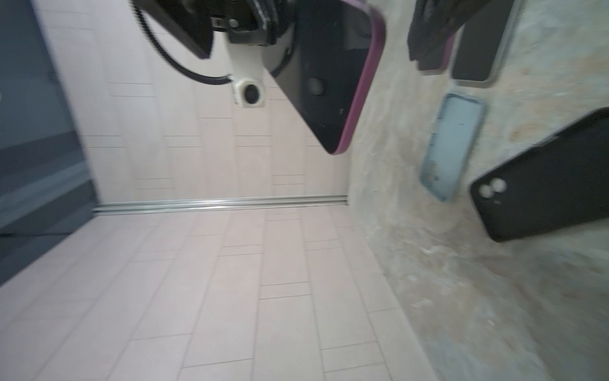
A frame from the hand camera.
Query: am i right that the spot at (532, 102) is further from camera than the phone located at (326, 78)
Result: Yes
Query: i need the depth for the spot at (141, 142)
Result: 79.0 centimeters
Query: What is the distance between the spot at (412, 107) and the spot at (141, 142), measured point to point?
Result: 87.5 centimeters
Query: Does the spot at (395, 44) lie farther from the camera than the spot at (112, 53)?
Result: No
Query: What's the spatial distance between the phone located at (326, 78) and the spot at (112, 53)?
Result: 87.7 centimeters
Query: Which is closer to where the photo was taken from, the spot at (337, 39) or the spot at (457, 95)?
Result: The spot at (337, 39)
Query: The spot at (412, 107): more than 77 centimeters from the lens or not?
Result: No
